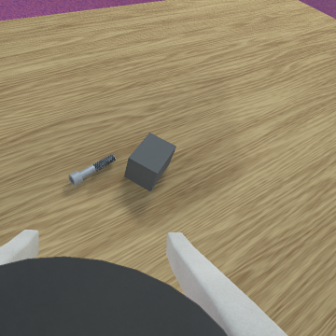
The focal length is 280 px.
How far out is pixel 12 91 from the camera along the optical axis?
0.973 ft

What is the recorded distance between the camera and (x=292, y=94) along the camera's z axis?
0.44 m

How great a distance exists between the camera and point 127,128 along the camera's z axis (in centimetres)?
30.6

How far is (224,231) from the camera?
10.06 inches

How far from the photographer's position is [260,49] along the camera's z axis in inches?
19.98

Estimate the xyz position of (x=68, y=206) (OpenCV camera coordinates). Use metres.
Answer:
(-0.086, 0.033, 0.228)

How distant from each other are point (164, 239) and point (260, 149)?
169 millimetres

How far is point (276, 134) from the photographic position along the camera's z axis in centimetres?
36.5

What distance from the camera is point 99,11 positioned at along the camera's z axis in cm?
47.2

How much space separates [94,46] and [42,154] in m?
0.22

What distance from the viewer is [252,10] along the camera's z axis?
62.1cm

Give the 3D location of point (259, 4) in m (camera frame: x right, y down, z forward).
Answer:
(0.195, -0.360, 0.656)

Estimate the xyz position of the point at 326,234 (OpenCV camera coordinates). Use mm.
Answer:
(141, 61, 284)

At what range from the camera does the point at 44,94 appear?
0.31 meters
